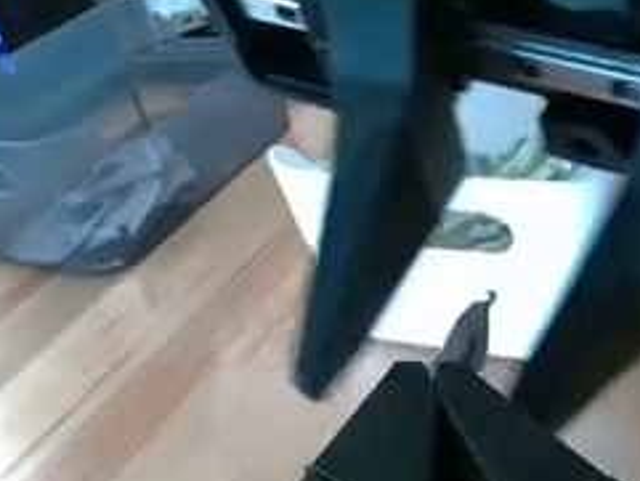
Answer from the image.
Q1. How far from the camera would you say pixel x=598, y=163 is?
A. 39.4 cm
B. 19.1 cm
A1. B

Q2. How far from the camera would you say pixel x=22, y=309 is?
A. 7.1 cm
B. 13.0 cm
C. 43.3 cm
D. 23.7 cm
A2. C

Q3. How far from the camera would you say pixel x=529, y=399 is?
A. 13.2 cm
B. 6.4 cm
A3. A

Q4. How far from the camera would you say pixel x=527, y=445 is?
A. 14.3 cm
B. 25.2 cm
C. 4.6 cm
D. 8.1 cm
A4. D

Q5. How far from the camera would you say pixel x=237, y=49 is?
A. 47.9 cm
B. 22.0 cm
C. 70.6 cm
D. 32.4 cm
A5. B

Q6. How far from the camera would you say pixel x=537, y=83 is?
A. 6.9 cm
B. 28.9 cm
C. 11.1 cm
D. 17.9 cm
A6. D

